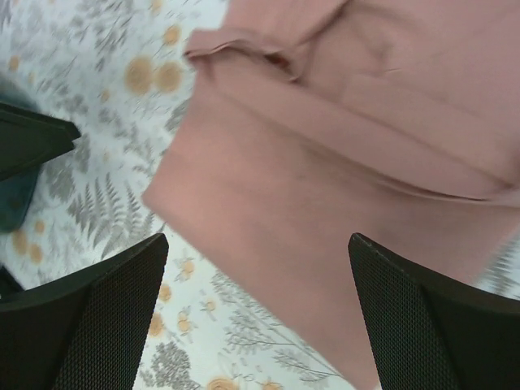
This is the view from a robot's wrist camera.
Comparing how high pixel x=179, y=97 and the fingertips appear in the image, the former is higher.
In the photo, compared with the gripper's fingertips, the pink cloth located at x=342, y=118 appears higher.
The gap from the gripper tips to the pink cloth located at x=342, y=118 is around 0.113 m.
